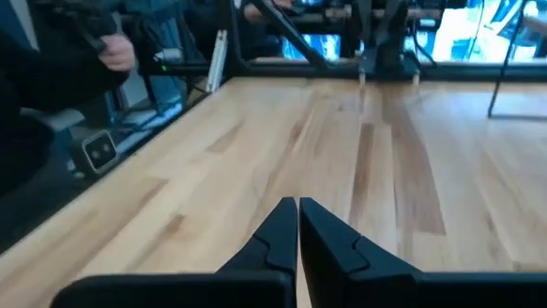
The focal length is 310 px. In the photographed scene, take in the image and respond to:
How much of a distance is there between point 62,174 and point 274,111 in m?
0.336

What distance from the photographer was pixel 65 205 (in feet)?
1.143

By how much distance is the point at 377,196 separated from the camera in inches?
12.72

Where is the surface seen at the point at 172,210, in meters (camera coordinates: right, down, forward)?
(-0.109, 0.061, 0.327)

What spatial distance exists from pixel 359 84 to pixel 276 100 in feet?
0.626

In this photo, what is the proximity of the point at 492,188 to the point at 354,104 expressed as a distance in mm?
274

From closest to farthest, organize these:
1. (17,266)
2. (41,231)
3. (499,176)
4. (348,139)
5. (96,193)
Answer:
(17,266) < (41,231) < (499,176) < (96,193) < (348,139)

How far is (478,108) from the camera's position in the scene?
0.499 meters

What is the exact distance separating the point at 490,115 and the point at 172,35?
75.0cm

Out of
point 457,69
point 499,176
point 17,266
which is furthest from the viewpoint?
point 457,69

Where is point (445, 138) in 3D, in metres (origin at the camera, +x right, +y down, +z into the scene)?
(0.239, -0.021, 0.421)

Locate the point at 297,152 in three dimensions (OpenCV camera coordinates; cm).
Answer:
(3.3, -0.2, 41.6)

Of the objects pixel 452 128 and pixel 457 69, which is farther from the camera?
pixel 457 69

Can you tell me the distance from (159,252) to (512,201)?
349 mm

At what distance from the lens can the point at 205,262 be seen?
26.3 centimetres

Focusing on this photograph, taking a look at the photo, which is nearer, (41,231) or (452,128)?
(41,231)

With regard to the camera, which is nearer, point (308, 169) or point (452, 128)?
point (308, 169)

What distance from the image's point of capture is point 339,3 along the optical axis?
1.585 feet

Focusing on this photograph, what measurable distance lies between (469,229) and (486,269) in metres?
0.044

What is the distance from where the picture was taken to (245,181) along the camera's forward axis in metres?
0.365

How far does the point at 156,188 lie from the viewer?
0.366 metres

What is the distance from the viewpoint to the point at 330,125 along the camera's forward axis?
48.2 cm

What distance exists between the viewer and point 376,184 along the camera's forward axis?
1.124 ft
